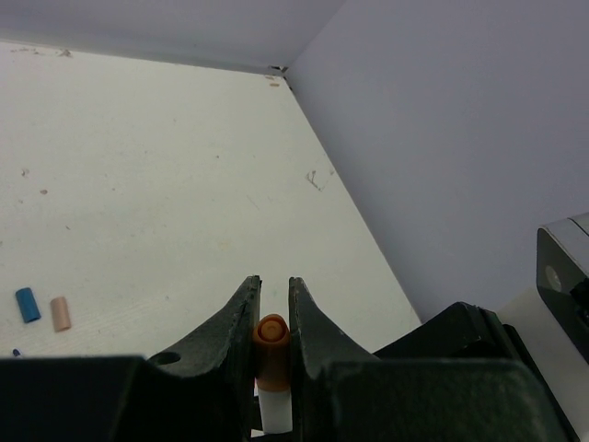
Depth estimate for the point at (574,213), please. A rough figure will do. 22 in
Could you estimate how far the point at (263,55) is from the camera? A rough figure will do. 30 in
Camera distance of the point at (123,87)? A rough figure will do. 20 in
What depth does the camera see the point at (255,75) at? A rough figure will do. 29 in
